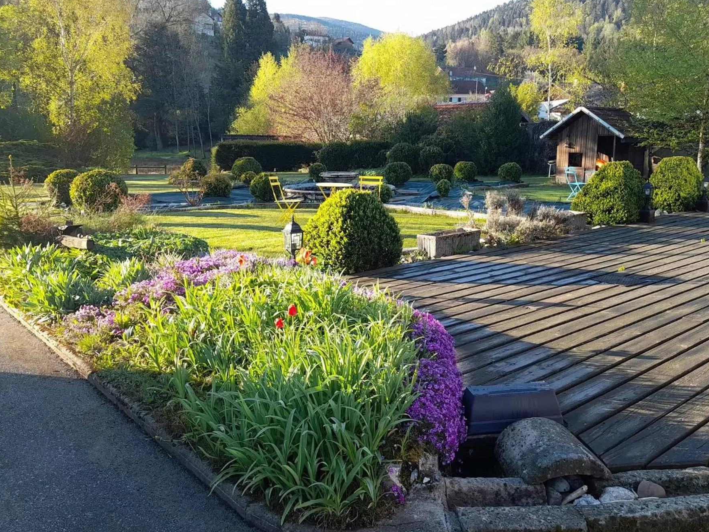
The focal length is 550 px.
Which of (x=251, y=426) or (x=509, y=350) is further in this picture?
(x=509, y=350)

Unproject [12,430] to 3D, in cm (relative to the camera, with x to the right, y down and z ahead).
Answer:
(-216, 103, 351)

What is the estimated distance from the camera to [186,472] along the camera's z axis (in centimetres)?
303

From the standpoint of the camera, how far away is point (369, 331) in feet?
11.4

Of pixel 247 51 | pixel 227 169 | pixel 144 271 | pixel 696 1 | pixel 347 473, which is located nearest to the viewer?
pixel 347 473

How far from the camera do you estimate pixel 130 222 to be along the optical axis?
1000cm

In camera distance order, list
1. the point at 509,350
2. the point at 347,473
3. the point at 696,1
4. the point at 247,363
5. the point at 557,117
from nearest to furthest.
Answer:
the point at 347,473 < the point at 247,363 < the point at 509,350 < the point at 696,1 < the point at 557,117

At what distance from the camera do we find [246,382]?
9.53ft

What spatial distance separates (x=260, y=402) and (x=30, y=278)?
4529 mm

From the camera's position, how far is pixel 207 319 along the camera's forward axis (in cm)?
400

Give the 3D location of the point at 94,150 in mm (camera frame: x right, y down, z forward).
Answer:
(-12753, -5687, 26915)

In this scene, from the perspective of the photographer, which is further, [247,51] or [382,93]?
[247,51]

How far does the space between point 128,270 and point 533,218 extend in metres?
6.45

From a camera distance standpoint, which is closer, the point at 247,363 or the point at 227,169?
the point at 247,363

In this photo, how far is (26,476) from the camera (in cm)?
297

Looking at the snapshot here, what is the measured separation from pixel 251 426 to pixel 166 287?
262 cm

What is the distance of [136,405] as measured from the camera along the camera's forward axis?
3.63 m

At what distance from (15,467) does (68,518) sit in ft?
2.34

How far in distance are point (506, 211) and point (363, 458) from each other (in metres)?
8.11

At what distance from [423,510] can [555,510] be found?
0.58 m

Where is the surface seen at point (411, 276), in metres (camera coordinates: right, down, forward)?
(0.69, 0.12, 6.69)

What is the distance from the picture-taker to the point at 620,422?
3197 mm

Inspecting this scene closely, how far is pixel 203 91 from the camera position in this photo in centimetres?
4814
